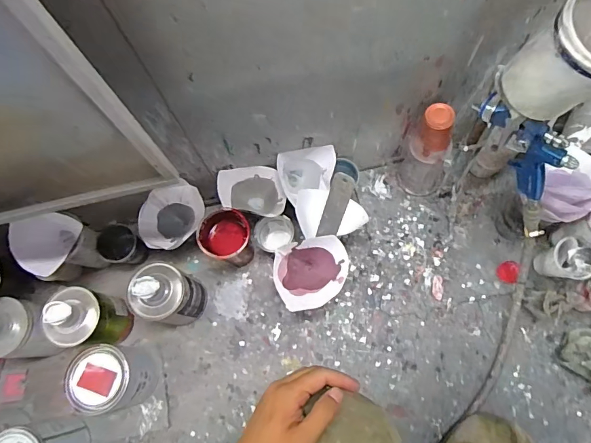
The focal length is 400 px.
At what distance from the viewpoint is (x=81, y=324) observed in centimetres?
66.2

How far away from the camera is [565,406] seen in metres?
0.719

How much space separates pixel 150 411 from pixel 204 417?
100 millimetres

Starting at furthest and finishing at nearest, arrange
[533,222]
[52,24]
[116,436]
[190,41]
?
[116,436] → [533,222] → [190,41] → [52,24]

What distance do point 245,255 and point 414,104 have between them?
426mm

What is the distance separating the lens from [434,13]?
1.597 feet

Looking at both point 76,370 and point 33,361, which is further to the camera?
point 33,361

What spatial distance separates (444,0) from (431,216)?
0.448m

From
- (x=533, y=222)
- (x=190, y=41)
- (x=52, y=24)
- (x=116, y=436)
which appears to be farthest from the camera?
(x=116, y=436)

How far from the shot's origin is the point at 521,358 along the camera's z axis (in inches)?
29.43

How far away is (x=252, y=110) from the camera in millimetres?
594

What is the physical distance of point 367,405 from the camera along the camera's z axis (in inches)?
16.61

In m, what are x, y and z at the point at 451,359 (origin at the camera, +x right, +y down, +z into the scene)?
(0.295, 0.260, 0.755)

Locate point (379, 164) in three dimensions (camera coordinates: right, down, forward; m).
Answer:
(0.180, -0.122, 0.857)

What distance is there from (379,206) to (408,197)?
63 mm

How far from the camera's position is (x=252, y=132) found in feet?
2.127

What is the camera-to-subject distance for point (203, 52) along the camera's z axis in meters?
0.469

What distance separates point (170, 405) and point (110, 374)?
0.138m

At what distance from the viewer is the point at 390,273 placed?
0.797 m

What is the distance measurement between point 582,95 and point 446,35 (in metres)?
0.194

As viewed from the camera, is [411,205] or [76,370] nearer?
[76,370]

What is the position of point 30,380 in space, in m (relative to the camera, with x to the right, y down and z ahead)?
(-0.499, 0.301, 0.772)

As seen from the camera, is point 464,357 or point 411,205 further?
point 411,205
